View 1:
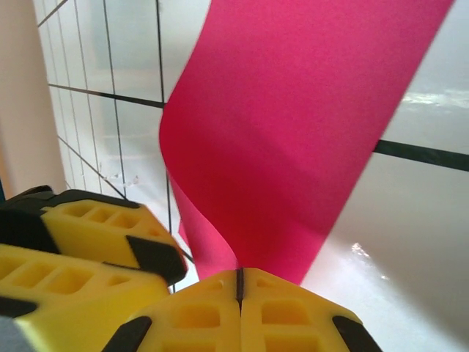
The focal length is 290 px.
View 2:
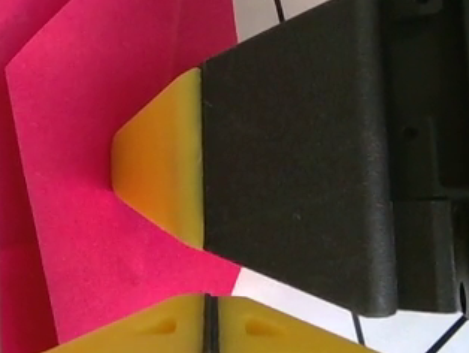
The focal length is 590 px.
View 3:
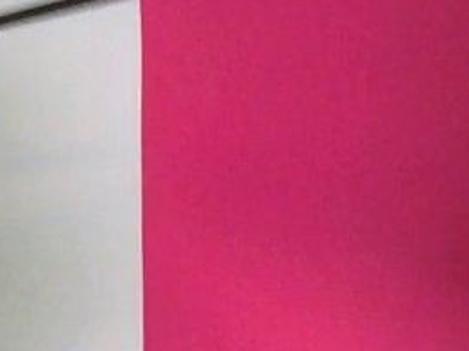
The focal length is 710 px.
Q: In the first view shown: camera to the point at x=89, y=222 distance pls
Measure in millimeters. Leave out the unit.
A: 119
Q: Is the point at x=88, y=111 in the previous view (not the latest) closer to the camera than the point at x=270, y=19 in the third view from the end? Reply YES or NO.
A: NO
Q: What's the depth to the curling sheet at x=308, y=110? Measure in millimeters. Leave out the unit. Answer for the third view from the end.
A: 101
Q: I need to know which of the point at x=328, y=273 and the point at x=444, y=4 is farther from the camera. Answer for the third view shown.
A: point at x=328, y=273
